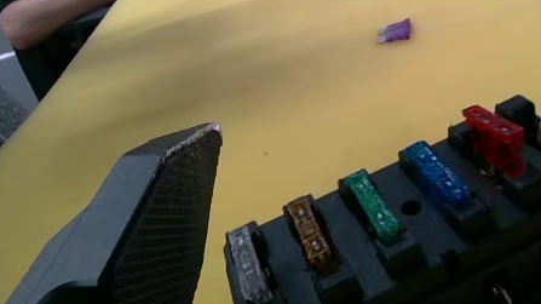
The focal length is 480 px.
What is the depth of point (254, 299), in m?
0.095
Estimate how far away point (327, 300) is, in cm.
9.8
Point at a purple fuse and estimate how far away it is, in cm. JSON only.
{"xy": [396, 32], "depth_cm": 23.8}
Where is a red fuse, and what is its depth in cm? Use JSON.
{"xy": [499, 139], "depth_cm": 11.5}
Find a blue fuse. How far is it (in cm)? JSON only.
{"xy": [437, 179], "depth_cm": 11.5}
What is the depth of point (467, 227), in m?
0.105
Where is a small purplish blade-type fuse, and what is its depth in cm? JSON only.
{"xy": [254, 286], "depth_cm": 9.7}
